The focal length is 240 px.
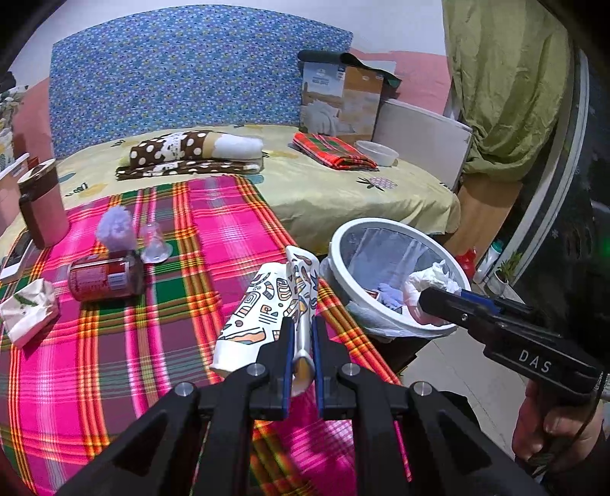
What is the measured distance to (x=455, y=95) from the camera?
787 mm

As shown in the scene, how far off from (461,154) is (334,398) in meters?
1.185

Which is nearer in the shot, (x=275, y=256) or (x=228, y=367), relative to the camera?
(x=228, y=367)

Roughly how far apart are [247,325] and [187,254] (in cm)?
20.2

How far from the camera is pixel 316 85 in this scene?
104.9 centimetres

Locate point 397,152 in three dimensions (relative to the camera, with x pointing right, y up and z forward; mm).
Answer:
(556, 643, 1179)

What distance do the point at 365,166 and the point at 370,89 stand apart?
55.2 cm

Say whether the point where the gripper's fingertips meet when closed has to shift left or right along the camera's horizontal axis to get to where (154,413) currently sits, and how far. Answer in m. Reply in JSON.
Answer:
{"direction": "left", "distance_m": 0.044}

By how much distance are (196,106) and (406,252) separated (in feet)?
4.322

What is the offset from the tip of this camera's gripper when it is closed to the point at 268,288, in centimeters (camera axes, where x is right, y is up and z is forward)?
(-1.9, 2.0, 0.2)

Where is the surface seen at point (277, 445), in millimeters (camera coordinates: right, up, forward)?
(-18, -134, 136)

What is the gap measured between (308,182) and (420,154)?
785 millimetres

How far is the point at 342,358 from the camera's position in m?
0.087

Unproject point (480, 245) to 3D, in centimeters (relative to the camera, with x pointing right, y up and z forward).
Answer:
(86.0, 8.5, 89.4)

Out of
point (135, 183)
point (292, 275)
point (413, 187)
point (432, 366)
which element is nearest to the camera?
point (292, 275)

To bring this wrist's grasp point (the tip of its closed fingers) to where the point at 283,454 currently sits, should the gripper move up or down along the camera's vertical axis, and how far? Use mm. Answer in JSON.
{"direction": "down", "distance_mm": 105}

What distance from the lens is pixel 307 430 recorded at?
5.83 inches

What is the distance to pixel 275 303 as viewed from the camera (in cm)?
12.5

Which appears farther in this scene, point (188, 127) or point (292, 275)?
point (188, 127)

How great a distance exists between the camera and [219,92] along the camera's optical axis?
101.8 cm

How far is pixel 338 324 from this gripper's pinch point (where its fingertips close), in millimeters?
112

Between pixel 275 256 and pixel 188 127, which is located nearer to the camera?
pixel 275 256

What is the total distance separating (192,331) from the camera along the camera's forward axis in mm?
198

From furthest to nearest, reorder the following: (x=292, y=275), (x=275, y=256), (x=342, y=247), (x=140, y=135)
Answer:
(x=140, y=135) → (x=342, y=247) → (x=275, y=256) → (x=292, y=275)

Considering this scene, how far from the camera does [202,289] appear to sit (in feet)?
0.780

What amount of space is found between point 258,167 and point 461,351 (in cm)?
107.0

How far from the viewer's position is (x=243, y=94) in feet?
3.577
